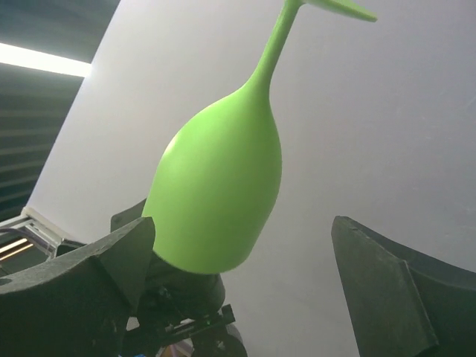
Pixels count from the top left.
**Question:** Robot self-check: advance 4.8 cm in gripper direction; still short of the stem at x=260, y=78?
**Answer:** Yes

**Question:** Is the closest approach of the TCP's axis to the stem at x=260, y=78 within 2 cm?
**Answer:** No

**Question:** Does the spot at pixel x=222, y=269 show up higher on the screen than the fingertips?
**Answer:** No

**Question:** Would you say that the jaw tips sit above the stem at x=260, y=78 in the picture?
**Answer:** No

